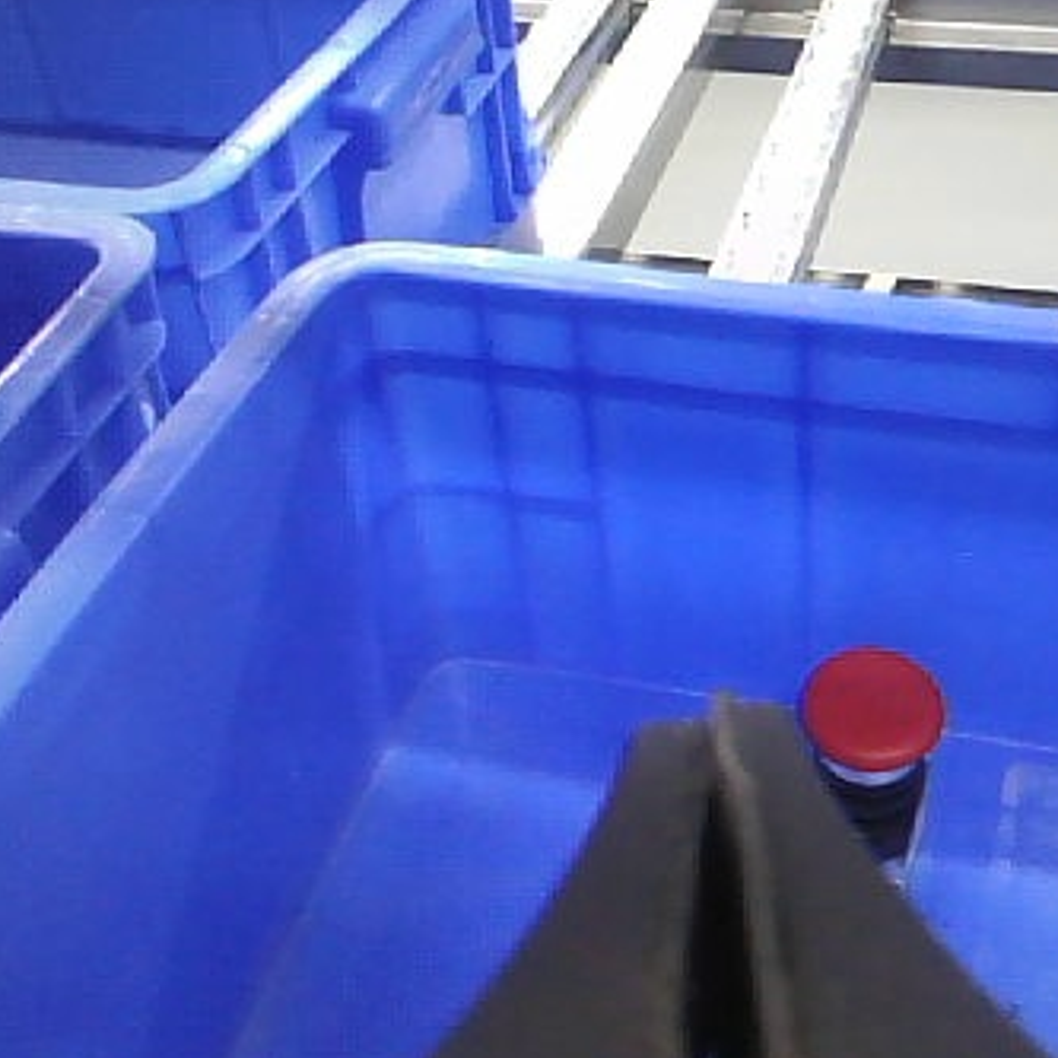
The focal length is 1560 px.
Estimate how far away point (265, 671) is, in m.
0.421
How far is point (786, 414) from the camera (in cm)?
43.5
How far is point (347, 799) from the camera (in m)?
0.483
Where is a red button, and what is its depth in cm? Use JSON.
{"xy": [872, 710], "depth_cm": 42.1}
